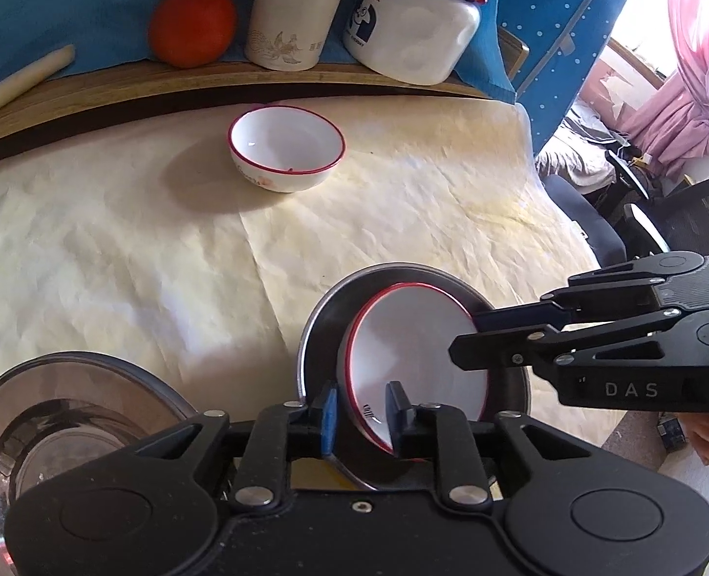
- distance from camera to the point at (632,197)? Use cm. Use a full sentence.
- Looking through the camera, the point at (632,197) is about 104.2 cm away.
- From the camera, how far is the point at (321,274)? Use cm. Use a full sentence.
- The z-distance from the camera to the point at (321,274) is 24.3 cm.
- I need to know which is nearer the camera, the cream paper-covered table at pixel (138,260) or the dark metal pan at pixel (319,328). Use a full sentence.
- Between the cream paper-covered table at pixel (138,260) and the dark metal pan at pixel (319,328), the one that comes first in depth is the dark metal pan.
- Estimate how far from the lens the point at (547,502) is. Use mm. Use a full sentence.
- From where the picture was taken, the point at (547,502) is about 51 mm away.
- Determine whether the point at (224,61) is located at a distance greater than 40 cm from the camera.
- No
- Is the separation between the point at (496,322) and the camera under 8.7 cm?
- No
